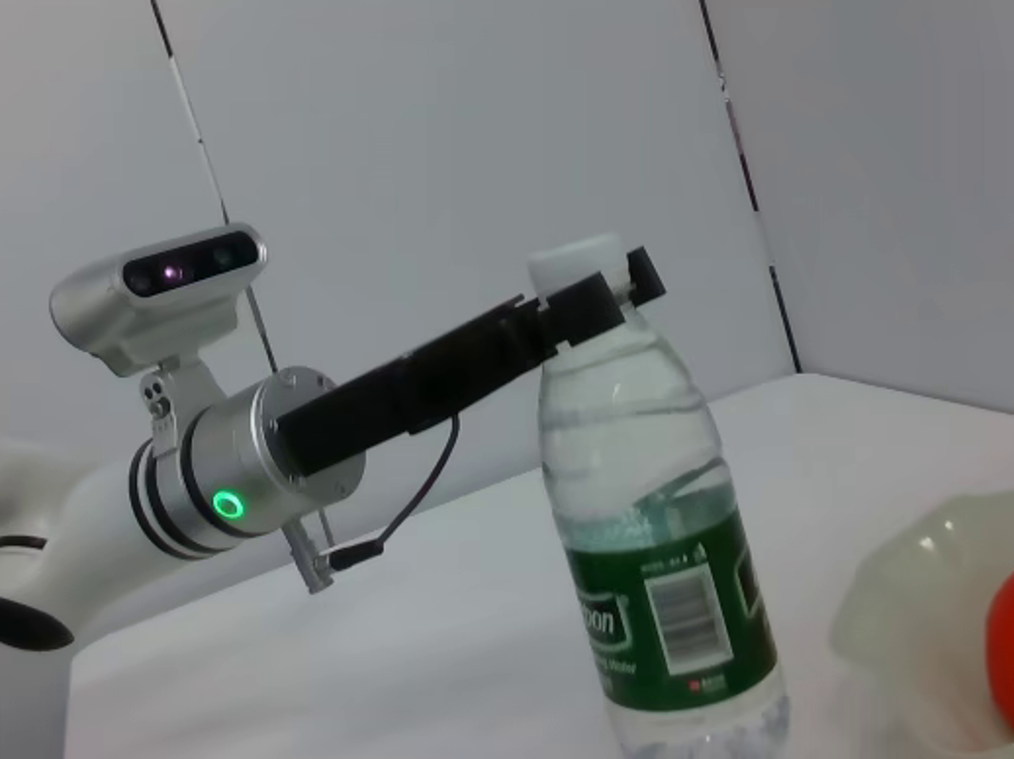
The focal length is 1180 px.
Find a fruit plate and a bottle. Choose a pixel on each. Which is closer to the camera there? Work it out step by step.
Fruit plate: at (926, 605), depth ≈ 47.4 cm
Bottle: at (662, 585), depth ≈ 38.6 cm
Depths: 38.6 < 47.4
Closer: bottle
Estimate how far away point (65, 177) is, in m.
0.82
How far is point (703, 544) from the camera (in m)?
0.39
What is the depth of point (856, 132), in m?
0.80
